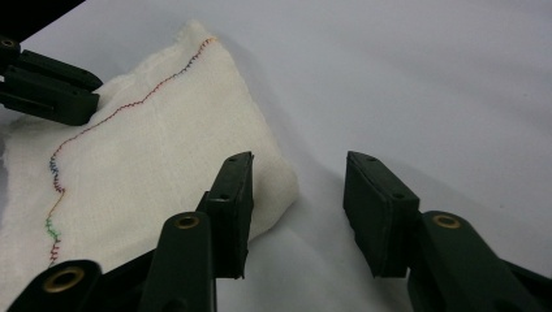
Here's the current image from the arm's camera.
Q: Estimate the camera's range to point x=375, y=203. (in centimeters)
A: About 7.5 cm from the camera.
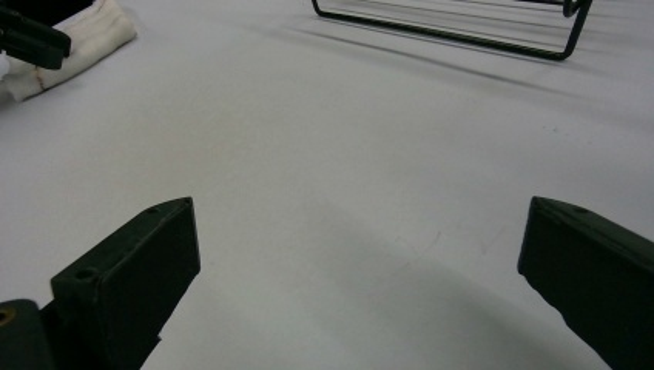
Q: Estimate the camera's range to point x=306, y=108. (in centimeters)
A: About 22.2 cm from the camera.
